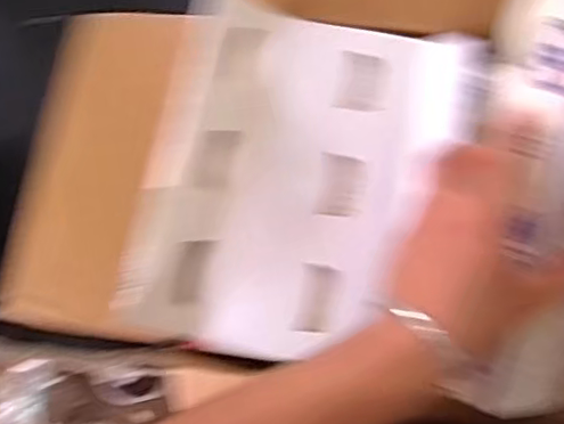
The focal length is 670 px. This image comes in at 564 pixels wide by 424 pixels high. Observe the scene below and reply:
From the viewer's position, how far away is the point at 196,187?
51.4cm

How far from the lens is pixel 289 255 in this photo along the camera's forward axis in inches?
19.90

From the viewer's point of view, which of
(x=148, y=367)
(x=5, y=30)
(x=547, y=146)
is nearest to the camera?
(x=547, y=146)

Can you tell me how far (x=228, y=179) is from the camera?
51.9 centimetres

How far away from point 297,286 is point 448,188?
0.546ft

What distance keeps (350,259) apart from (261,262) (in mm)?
67

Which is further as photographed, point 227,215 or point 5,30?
point 5,30

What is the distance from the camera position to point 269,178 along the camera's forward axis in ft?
1.71

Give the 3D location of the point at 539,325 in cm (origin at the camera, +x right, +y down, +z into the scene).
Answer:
(15.1, 6.6, 39.1)

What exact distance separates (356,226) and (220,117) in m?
0.14

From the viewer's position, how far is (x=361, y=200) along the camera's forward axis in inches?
20.38

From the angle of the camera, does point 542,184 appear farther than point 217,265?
No

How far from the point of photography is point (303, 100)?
0.54 m

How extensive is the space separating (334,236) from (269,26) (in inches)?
7.02

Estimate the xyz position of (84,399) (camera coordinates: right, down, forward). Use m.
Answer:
(-0.208, 0.198, 0.720)

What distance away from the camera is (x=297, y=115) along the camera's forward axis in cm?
53.7

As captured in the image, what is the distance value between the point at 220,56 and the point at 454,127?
19.3 centimetres

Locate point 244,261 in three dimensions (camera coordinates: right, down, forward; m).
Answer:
(-0.028, 0.037, 0.506)

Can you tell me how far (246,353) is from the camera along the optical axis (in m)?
0.49

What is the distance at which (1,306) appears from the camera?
20.64 inches

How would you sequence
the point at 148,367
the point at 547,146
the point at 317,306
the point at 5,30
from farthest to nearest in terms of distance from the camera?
the point at 5,30 → the point at 148,367 → the point at 317,306 → the point at 547,146

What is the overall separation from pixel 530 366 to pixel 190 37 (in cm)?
33.3

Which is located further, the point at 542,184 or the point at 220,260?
the point at 220,260
